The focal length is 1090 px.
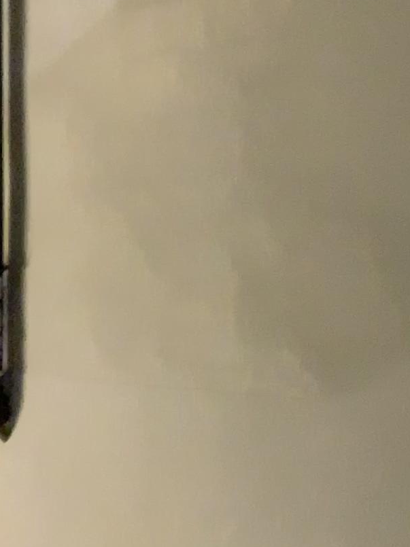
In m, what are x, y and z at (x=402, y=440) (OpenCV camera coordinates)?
(0.45, 0.38, 2.44)

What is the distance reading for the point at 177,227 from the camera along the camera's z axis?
10.2 ft

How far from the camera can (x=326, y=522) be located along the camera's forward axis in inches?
104

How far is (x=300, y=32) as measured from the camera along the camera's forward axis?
270cm

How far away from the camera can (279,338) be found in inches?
109

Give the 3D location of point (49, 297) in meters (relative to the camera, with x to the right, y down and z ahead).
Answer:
(-0.53, 0.08, 3.74)

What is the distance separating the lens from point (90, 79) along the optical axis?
11.5 feet

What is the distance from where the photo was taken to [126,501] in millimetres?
3349

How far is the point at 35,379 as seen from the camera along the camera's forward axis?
3.83 meters

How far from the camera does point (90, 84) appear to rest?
3.51 meters

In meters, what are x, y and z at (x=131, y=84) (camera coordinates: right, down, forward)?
(-0.22, -0.58, 3.32)

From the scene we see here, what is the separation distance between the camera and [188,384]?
3.09 metres
